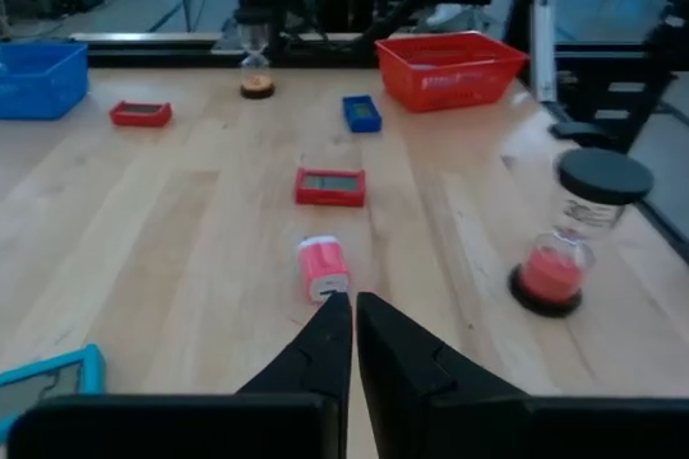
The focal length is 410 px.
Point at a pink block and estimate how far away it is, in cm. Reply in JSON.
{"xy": [323, 269], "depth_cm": 26.5}
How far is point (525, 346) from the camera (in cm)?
25.2
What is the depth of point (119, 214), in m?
0.354
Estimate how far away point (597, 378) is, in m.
0.235
